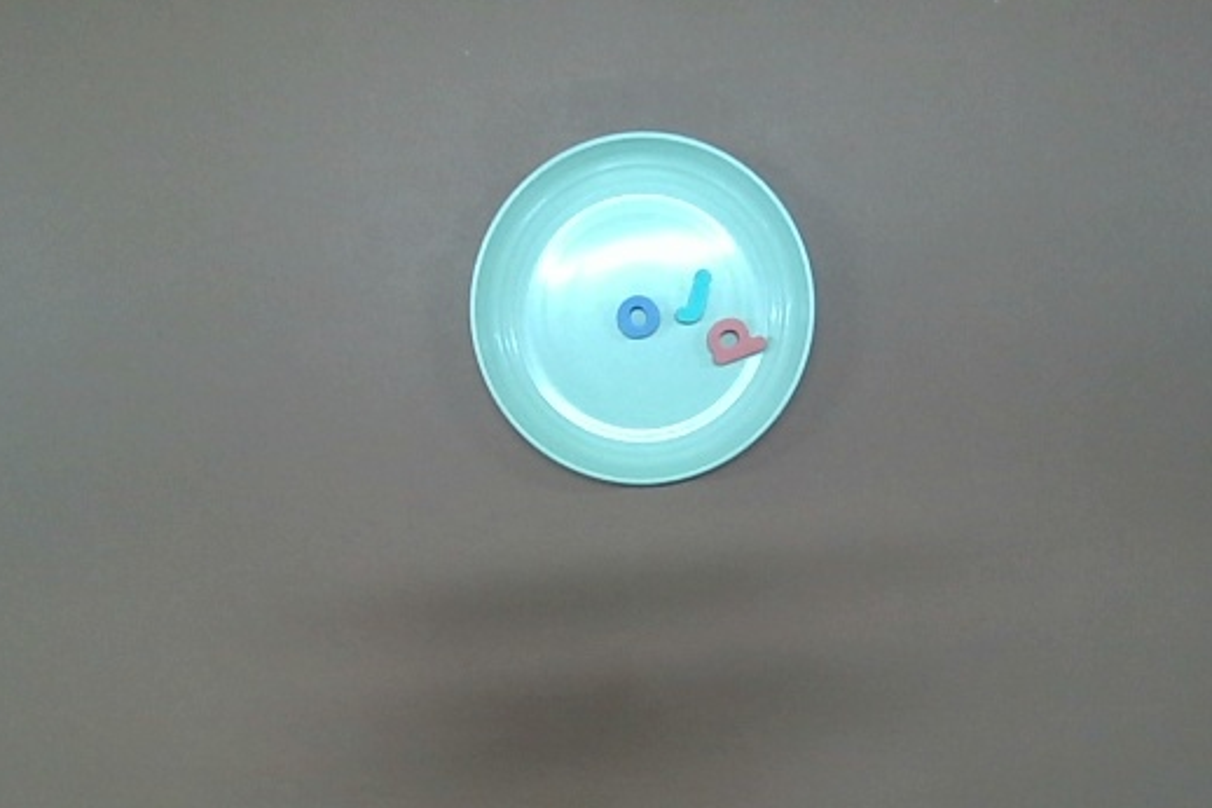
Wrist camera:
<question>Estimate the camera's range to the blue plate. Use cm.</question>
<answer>approximately 53.6 cm</answer>
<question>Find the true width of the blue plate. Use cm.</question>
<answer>approximately 19.6 cm</answer>
